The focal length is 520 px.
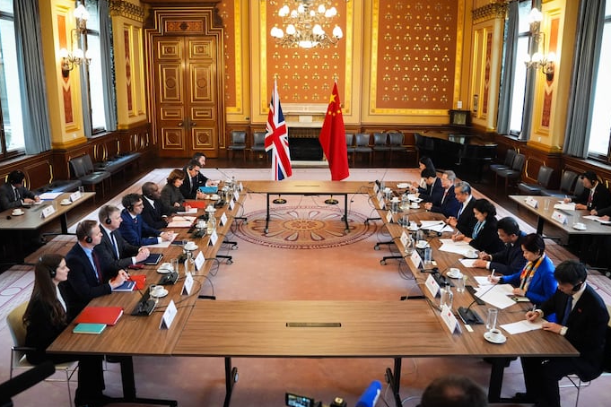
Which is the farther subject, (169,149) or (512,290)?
(169,149)

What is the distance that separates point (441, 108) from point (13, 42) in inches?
391

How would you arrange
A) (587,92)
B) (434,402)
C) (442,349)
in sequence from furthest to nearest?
(587,92) > (442,349) > (434,402)

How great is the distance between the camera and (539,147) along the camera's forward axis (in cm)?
968

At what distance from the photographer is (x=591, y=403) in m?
3.94

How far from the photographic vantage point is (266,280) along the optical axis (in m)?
6.35

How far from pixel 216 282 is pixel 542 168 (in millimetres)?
6363

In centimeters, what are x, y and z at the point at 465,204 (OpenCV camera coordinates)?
(191, 2, 619)

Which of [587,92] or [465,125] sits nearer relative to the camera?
[587,92]

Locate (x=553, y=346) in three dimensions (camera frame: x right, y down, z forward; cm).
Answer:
(163, 94, 342)

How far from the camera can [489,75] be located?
12283 millimetres

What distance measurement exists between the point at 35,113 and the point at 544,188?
346 inches

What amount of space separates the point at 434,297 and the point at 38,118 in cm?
755

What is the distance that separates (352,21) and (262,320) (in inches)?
424

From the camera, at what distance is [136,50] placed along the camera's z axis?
12.9 m

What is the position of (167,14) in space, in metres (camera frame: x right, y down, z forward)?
(-3.52, -4.81, 13.20)

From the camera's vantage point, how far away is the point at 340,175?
807 centimetres

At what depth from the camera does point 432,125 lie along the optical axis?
13777mm

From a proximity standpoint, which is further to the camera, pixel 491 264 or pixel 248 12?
pixel 248 12

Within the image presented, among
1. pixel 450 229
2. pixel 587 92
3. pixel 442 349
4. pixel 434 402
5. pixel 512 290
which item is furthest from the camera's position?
pixel 587 92

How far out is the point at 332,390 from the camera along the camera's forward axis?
4110 mm

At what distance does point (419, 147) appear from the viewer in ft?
42.9

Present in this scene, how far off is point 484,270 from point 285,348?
87.7 inches
